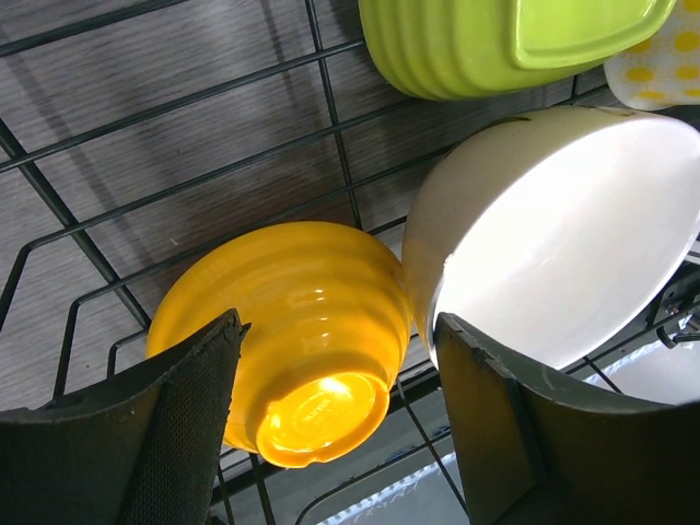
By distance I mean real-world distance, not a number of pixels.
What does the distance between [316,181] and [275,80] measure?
47 mm

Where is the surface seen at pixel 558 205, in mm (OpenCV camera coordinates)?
(89, -26, 184)

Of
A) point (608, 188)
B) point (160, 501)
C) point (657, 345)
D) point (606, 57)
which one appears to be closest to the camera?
point (160, 501)

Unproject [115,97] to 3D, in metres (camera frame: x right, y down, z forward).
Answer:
(-0.082, -0.058, 0.148)

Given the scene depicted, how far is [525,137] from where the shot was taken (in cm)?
13.1

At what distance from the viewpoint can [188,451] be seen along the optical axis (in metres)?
0.095

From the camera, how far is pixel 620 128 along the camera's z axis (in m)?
0.126

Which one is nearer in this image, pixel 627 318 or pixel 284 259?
pixel 284 259

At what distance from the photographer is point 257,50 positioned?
157mm

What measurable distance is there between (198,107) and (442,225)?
3.96 inches

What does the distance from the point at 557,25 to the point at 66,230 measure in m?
0.164

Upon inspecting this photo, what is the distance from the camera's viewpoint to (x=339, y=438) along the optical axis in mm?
184

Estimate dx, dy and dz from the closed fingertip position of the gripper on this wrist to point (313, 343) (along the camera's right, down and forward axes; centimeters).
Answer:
(-1.0, 1.1, 0.7)

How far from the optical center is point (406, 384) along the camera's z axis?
0.325 metres

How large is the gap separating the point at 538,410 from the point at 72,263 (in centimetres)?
18.0

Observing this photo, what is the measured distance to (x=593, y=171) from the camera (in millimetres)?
168

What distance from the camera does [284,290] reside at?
0.521 ft

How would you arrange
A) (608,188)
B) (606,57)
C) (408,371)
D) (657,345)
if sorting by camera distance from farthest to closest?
1. (657,345)
2. (408,371)
3. (608,188)
4. (606,57)

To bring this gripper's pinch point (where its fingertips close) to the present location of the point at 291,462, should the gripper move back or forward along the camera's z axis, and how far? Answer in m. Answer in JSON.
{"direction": "forward", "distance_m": 0.025}

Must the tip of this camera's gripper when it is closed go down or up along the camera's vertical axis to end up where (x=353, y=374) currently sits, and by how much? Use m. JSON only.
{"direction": "down", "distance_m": 0.022}

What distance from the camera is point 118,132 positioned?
15.4cm

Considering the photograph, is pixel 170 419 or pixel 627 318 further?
pixel 627 318

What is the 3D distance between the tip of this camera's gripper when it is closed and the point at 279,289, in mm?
27

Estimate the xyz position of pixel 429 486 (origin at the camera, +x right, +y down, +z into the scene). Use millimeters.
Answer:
(78, 220, 425)

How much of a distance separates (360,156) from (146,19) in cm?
9.7

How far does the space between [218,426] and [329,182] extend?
11.8 cm

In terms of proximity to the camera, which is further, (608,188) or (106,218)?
(608,188)
